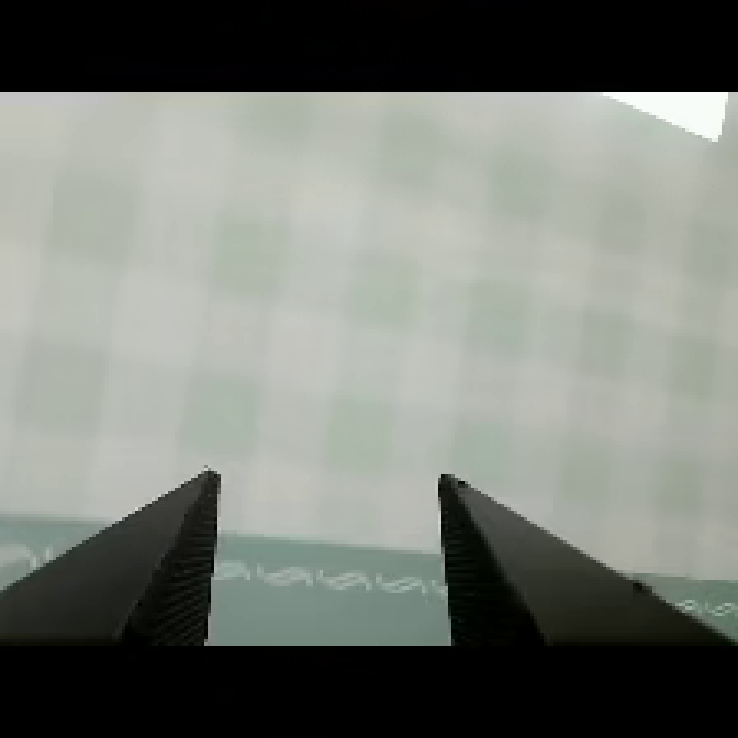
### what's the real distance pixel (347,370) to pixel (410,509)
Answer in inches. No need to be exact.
3 in

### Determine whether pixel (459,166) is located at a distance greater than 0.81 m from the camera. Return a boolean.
false

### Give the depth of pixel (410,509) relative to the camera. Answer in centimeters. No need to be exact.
44 cm

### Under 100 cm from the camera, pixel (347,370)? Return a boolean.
true

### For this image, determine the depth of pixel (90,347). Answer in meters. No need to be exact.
0.38 m

